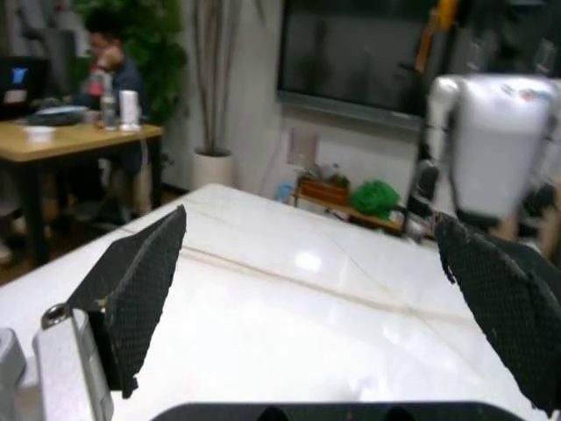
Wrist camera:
### What is the Euclidean distance between pixel (280, 81) and pixel (178, 135) (meters)? Leave out the unit.
1.25

### How much farther into the scene does pixel (222, 30) lie than pixel (326, 208) (meters)? Leave out the unit.
0.35

### Tell me how far into the scene pixel (280, 81) sits, measured from the camera. [meters] Leave out the unit.
2.31

### am i right that pixel (178, 135) is further from camera than pixel (114, 68)
Yes

### Say whether pixel (233, 232) sits closer to the lens than pixel (242, 356) does.
No

### dist pixel (114, 68) to pixel (326, 208) (meters)? Leave out the unit.
1.61

### What distance is there between pixel (222, 30) and pixel (242, 356) (meters)? Leave out the unit.
2.48

